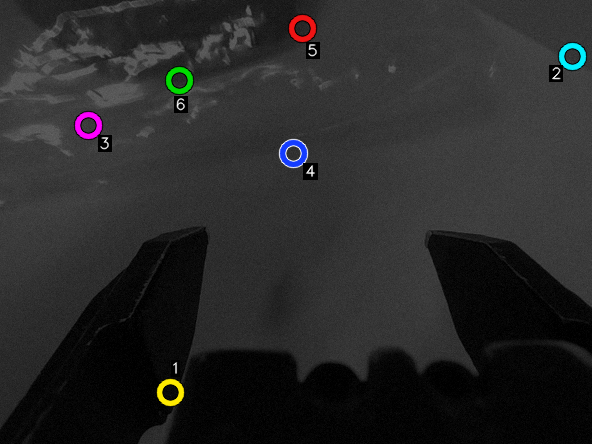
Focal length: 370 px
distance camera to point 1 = 66mm
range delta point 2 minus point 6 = 42mm
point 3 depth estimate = 180mm
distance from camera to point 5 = 217mm
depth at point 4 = 185mm
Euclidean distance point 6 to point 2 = 252mm
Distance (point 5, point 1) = 212mm
